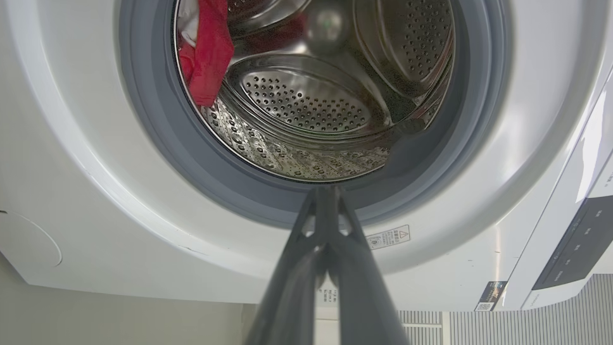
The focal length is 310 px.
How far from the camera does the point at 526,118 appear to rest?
0.277 m

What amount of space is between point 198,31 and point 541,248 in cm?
52.5

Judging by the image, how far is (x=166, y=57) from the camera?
35.5 centimetres

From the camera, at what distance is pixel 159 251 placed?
405 millimetres

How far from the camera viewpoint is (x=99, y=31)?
28.6 centimetres

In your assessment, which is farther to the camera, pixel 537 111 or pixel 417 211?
pixel 417 211

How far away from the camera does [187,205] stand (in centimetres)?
38.6

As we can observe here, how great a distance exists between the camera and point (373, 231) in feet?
1.225

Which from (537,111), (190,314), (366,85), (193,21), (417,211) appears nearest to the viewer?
(537,111)

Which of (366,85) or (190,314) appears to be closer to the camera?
(366,85)

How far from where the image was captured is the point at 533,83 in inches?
10.25

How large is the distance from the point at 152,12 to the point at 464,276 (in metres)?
0.438

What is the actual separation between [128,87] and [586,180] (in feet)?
1.532

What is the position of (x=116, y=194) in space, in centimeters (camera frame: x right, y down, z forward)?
(-21.7, 2.6, 36.8)

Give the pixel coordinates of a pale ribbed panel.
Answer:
[567, 338]

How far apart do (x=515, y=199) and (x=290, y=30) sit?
0.518 m

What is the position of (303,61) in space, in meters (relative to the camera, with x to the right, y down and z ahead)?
(-0.007, -0.236, 0.665)

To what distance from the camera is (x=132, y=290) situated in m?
0.465
